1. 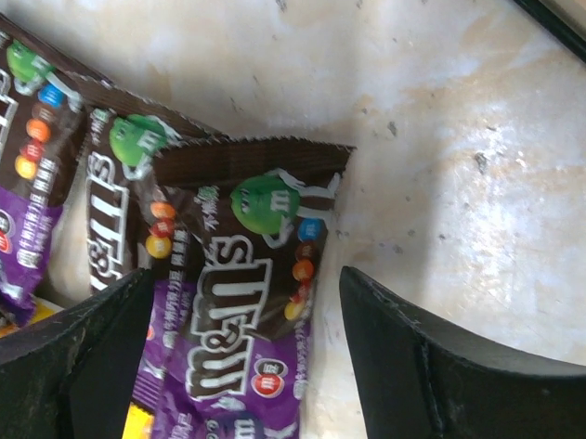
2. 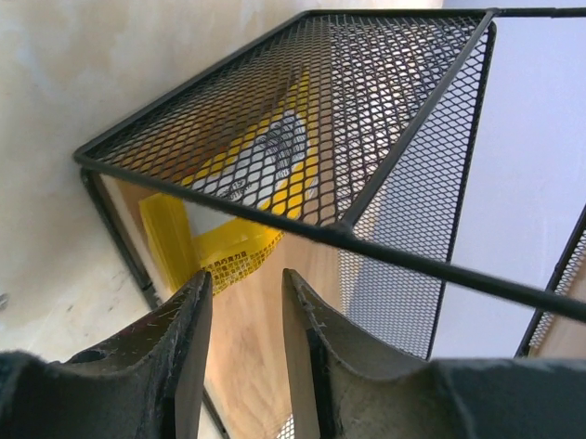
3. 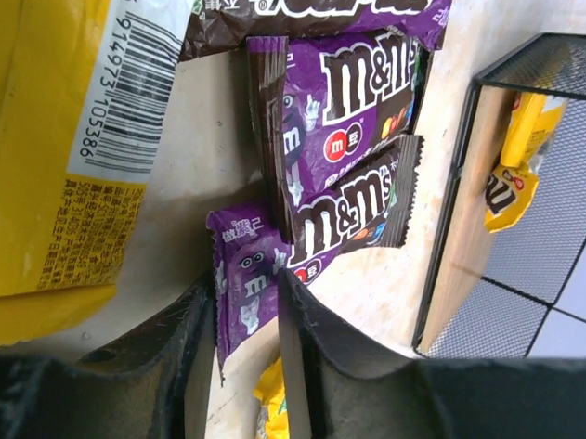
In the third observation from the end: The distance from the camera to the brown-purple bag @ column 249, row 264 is 0.13 meters.
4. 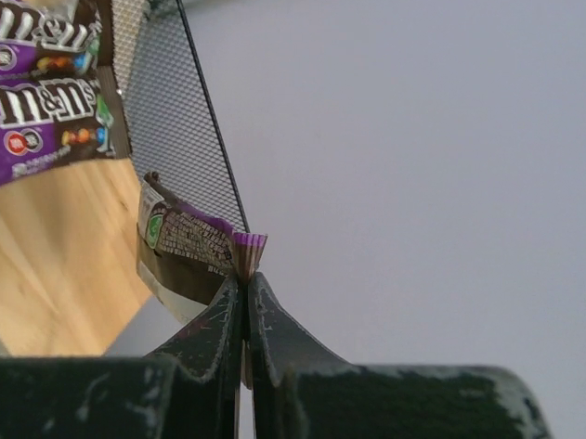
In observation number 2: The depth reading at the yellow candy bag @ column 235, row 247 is 0.17 meters.
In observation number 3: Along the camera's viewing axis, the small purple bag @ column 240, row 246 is 0.12 meters out.
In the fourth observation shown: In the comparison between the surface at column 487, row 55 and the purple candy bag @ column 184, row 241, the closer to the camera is the purple candy bag @ column 184, row 241.
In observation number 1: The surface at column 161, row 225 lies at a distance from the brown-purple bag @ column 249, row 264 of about 0.04 meters.
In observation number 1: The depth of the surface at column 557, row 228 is 0.13 meters.
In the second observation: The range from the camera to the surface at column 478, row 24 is 0.17 meters.
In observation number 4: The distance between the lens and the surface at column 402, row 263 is 0.41 meters.
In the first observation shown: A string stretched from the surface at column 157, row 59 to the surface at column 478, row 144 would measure 0.12 meters.
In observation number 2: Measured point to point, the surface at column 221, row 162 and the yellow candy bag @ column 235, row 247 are 0.06 meters apart.
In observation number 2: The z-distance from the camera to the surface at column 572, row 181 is 0.44 meters.
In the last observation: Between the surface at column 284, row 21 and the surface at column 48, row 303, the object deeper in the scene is the surface at column 284, row 21.
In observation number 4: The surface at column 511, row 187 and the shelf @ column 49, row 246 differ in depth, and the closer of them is the shelf @ column 49, row 246.
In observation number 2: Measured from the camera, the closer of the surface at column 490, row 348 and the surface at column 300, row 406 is the surface at column 300, row 406.
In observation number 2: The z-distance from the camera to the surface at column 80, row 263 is 0.14 meters.
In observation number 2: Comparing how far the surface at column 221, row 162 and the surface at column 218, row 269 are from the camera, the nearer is the surface at column 221, row 162.
